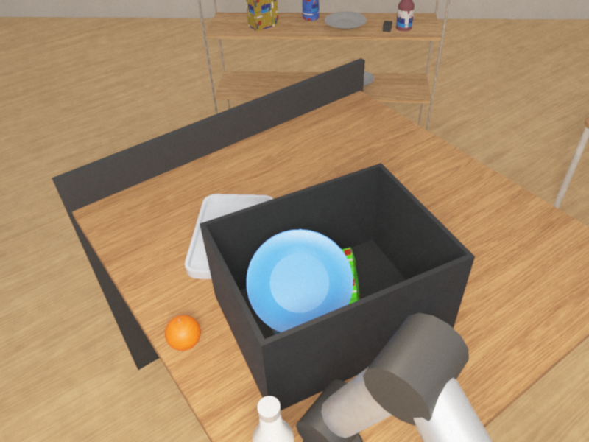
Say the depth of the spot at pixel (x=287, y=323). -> Approximately 38 inches.
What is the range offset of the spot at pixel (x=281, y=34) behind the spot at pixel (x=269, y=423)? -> Approximately 51 inches.
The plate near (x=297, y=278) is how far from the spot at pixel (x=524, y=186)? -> Approximately 75 inches.
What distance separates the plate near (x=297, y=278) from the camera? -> Approximately 39 inches.
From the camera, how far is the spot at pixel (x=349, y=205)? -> Approximately 44 inches.
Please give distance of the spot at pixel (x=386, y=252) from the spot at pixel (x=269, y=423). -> Approximately 23 inches.
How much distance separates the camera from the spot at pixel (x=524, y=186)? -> Approximately 100 inches.
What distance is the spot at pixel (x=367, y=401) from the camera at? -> Approximately 24 inches.
